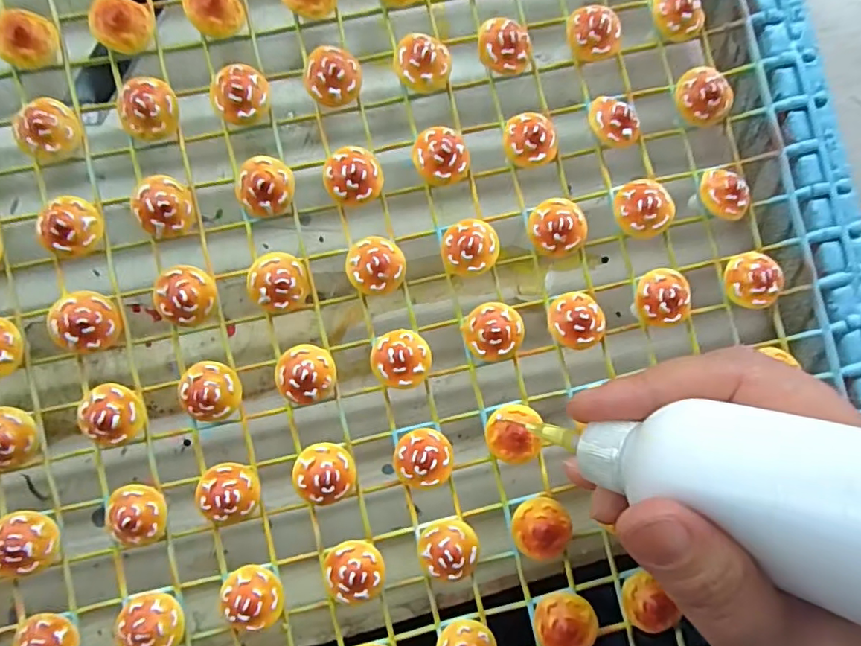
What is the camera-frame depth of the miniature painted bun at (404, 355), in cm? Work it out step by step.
Opposite edges: (370, 358), (432, 358)
Physical size across the view: about 2.1 cm
Apparent size = 432 - 370 = 62 px
Focal length: about 520 px
Distance = focal length * physical size / apparent size = 520 * 2.1 / 62 = 17.6 cm
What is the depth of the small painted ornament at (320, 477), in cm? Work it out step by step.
Opposite edges: (291, 474), (356, 474)
Physical size across the view: about 2.1 cm
Apparent size = 356 - 291 = 65 px
Distance = focal length * physical size / apparent size = 520 * 2.1 / 65 = 16.8 cm
